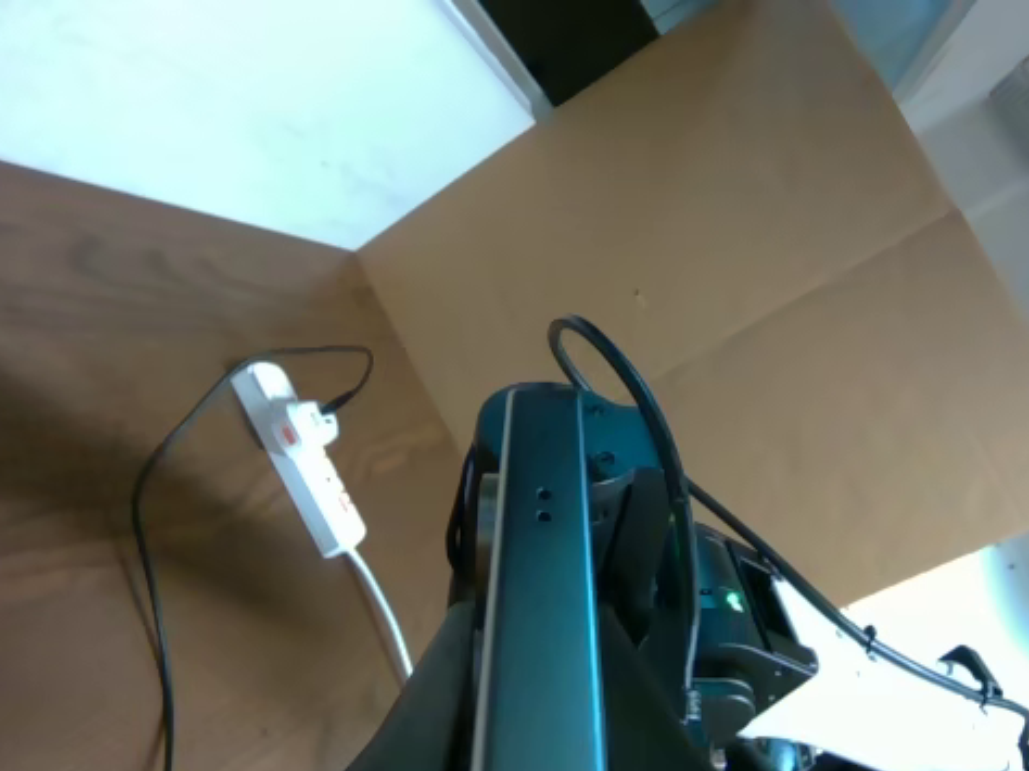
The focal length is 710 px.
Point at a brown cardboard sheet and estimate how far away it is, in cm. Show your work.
Pixel: (715, 209)
Edges: (570, 102), (872, 592)
Size in pixels = √((872 - 570)² + (592 - 102)²) = 576 px
Physical size ≈ 78.4 cm
Depth = focal length × physical size / size in pixels = 710 × 78.4 / 576 = 96.6 cm
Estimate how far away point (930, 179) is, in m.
0.874
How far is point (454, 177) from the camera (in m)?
1.041
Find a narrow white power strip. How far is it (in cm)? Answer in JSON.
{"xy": [296, 431], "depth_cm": 66.2}
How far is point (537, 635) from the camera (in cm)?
7.4
